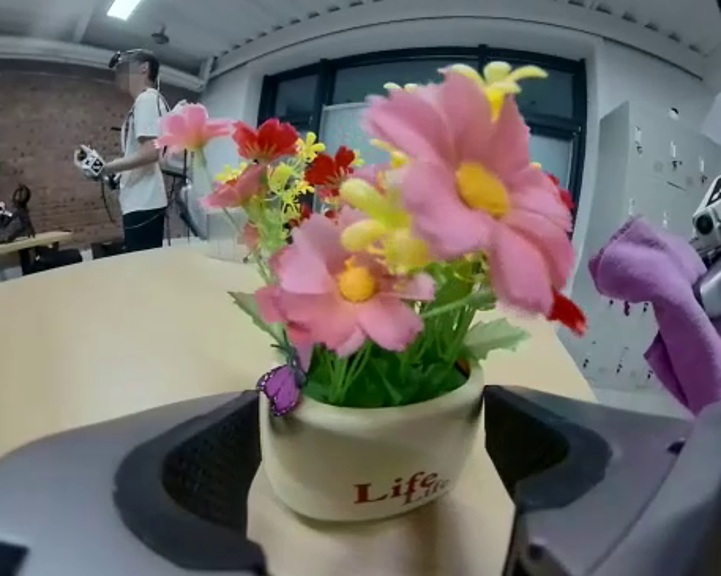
The point at x=216, y=450 sits 6.9 centimeters from the camera.
The point at x=540, y=120 sits 147.3 centimeters from the camera.
The point at x=231, y=474 sits 7.4 centimeters from the camera.
